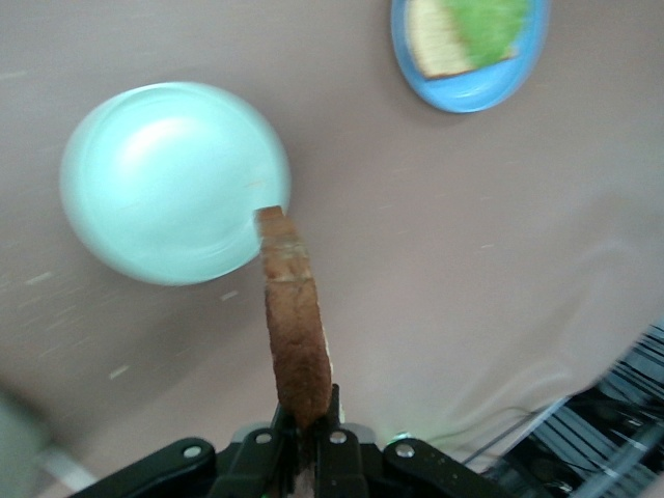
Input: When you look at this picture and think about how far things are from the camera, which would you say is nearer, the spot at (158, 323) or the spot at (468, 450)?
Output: the spot at (158, 323)
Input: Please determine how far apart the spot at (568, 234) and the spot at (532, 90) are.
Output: around 245 millimetres
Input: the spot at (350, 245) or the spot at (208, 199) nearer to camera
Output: the spot at (208, 199)
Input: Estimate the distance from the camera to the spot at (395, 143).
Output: around 494 millimetres
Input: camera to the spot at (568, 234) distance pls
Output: around 644 millimetres
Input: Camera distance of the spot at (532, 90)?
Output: around 531 millimetres
